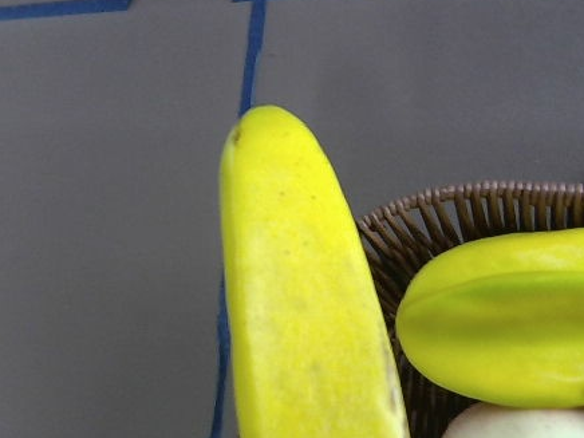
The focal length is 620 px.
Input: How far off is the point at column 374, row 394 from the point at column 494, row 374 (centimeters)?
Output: 12.9 centimeters
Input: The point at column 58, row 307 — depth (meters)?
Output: 0.388 meters
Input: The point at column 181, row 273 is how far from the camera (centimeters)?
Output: 35.9 centimeters
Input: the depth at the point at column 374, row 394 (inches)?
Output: 4.6 inches
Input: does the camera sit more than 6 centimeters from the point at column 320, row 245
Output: Yes
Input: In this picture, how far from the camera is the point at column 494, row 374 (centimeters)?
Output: 22.9 centimeters
